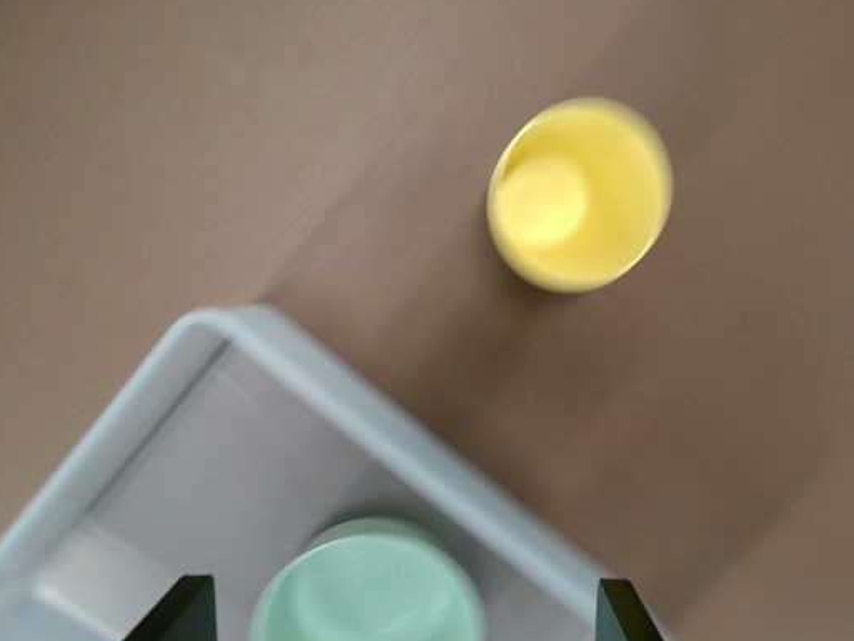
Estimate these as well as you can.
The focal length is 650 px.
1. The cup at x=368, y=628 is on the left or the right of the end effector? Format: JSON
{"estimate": "left"}
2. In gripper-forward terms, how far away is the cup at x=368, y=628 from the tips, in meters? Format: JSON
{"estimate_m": 0.219}
